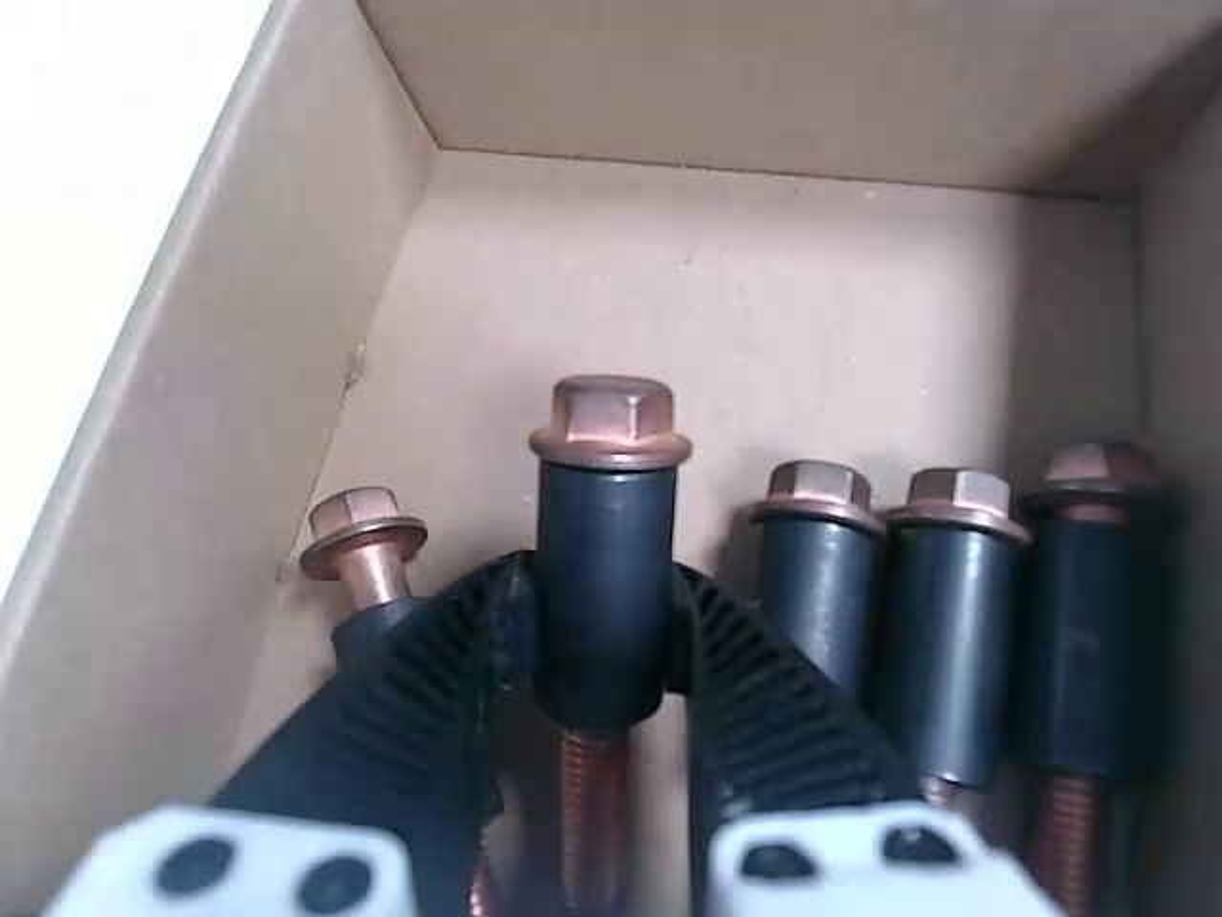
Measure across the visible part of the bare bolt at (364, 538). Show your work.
Real size ≈ 1.8 cm
Edges: (348, 590), (380, 487)
Size in the image = √((380 - 348)² + (590 - 487)²) = 108 px
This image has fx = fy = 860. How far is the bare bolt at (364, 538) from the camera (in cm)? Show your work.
Distance = focal length × real size / size in the image = 860 × 1.8 / 108 = 14.3 cm
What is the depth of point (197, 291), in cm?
13.1
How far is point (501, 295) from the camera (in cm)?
17.1
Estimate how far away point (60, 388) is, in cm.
16.9
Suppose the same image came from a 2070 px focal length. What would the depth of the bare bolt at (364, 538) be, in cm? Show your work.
Distance = focal length × real size / size in the image = 2070 × 1.8 / 108 = 34.5 cm
